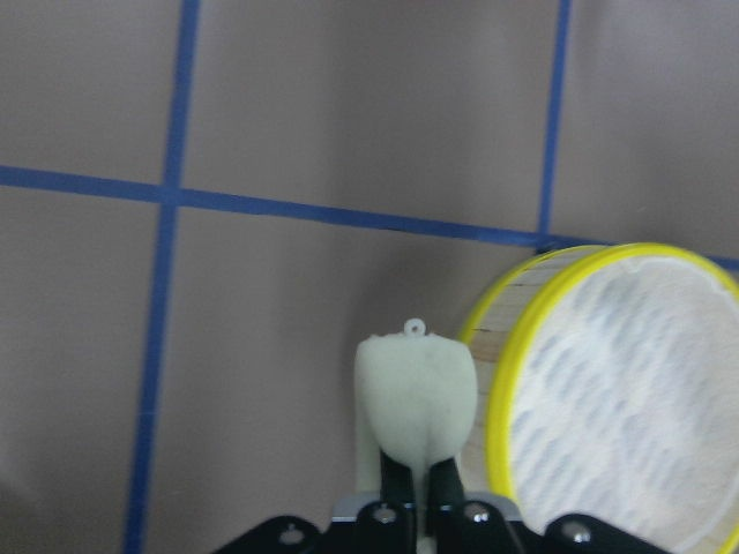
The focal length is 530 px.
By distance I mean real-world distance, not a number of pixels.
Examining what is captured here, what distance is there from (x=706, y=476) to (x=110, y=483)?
357mm

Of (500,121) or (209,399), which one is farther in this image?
(500,121)

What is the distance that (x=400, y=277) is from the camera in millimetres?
339

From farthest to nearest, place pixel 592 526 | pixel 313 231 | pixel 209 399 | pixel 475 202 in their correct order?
pixel 475 202
pixel 313 231
pixel 209 399
pixel 592 526

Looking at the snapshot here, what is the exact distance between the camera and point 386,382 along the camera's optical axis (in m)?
0.164

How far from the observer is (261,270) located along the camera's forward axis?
12.20 inches

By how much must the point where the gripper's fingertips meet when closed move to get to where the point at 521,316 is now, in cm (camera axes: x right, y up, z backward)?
(6.8, 3.6, -12.9)

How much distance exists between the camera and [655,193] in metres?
0.413

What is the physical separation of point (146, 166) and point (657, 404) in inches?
13.32

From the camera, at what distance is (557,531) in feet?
0.349

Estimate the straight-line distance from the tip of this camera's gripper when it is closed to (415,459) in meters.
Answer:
0.015

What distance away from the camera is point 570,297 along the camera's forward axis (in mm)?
302

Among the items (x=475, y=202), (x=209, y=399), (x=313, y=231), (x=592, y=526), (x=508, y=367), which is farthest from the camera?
(x=475, y=202)

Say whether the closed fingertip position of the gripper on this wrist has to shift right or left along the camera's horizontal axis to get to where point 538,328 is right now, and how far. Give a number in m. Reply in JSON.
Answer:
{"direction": "right", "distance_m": 0.076}

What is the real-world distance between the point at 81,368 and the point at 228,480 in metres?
0.099

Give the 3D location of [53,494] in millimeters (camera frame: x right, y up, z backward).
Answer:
(-163, -111, -270)

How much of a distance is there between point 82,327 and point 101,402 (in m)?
0.040

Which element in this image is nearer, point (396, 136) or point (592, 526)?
point (592, 526)

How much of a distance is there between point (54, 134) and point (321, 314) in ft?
0.561

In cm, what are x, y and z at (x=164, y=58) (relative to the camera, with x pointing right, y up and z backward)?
(-11.6, 12.0, -29.4)

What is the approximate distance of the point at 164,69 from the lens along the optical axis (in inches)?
11.58

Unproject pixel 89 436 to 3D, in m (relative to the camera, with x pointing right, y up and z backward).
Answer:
(-0.148, -0.084, -0.277)

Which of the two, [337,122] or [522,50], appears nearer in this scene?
[337,122]

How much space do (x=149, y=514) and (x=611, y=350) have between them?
281 millimetres

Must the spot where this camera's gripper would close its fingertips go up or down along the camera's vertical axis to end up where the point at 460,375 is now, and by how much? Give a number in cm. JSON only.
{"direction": "up", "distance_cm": 2.7}

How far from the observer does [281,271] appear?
314mm

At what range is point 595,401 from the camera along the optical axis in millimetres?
326
